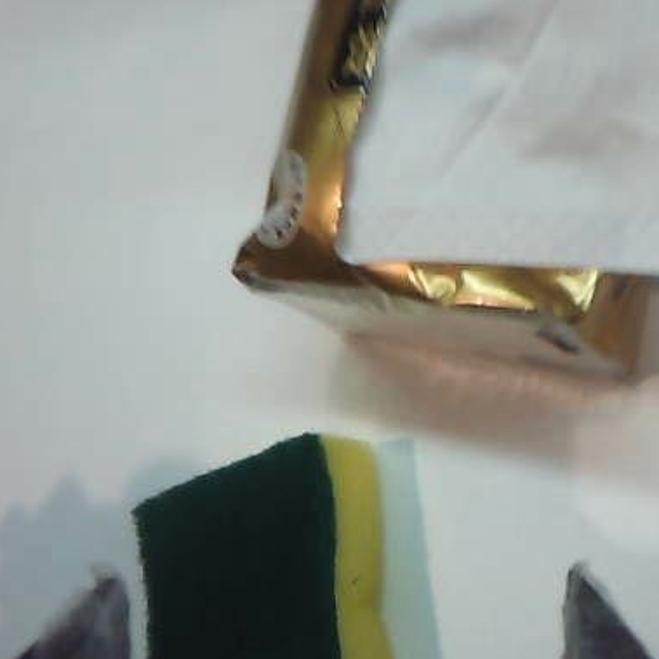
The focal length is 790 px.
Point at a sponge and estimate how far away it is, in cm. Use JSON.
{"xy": [261, 552], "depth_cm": 21.1}
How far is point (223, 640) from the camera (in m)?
0.210
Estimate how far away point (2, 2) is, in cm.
48.6
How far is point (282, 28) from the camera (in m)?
0.321
